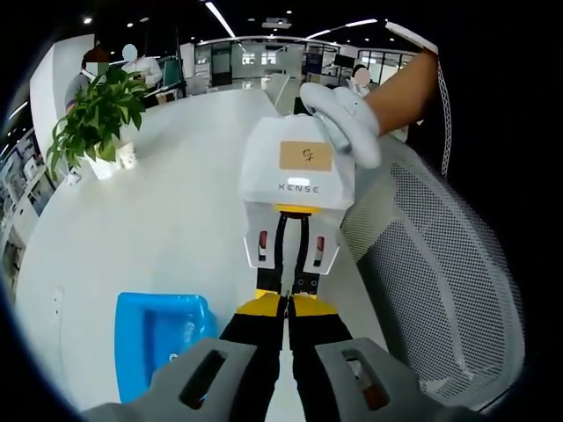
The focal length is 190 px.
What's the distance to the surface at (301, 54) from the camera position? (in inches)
145.2 in

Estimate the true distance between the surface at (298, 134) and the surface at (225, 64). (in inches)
228.5 in

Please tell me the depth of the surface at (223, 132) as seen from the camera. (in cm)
56.1 cm

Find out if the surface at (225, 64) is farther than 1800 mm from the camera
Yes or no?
Yes

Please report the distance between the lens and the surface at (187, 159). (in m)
0.434 m

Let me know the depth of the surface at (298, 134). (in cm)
9.2 cm

